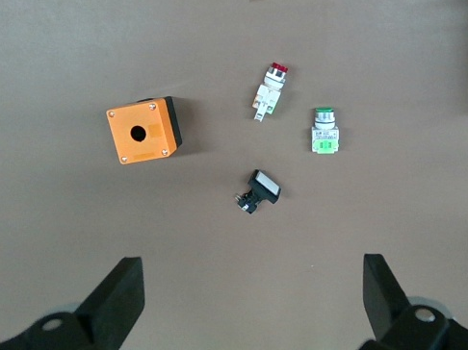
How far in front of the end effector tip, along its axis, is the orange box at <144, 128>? 33.8 cm
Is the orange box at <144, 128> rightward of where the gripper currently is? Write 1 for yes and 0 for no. 0
